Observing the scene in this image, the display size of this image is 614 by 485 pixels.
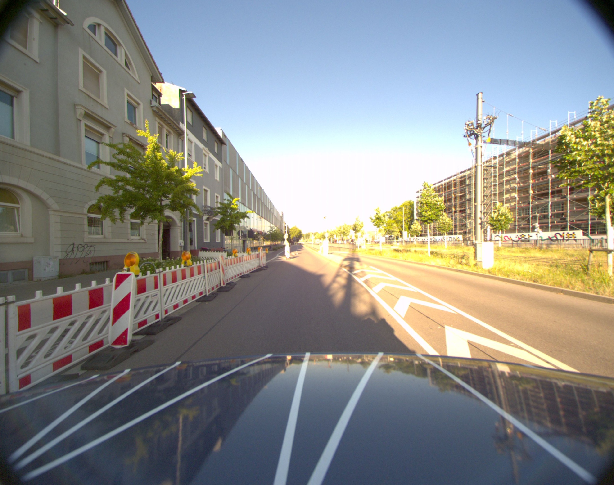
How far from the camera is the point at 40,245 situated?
8714 mm

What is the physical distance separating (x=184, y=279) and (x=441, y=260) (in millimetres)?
15236

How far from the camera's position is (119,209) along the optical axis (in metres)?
9.60

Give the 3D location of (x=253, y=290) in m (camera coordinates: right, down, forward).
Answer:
(-1.98, 1.66, 7.82)

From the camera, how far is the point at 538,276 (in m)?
7.92

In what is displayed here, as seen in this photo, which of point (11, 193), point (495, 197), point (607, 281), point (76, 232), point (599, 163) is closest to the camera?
point (607, 281)

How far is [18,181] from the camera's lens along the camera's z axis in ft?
26.1

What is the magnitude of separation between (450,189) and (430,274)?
69802 millimetres

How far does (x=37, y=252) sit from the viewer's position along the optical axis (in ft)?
28.2

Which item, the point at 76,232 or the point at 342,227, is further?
the point at 342,227

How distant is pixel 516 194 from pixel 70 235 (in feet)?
218

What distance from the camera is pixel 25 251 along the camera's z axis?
8.25 m

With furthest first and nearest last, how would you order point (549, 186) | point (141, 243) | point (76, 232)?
point (549, 186) > point (141, 243) > point (76, 232)

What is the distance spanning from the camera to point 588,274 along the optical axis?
741 centimetres

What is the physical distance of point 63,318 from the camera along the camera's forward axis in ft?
8.47

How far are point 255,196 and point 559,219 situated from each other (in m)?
58.9

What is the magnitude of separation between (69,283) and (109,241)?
3548 millimetres

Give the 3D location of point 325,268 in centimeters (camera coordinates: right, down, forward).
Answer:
(113, 150, 1397)

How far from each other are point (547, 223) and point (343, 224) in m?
37.2

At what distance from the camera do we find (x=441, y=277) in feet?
30.4

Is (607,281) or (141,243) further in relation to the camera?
(141,243)

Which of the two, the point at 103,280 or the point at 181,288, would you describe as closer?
the point at 181,288

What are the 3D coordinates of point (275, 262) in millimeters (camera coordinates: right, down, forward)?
(-2947, 1569, 19574)
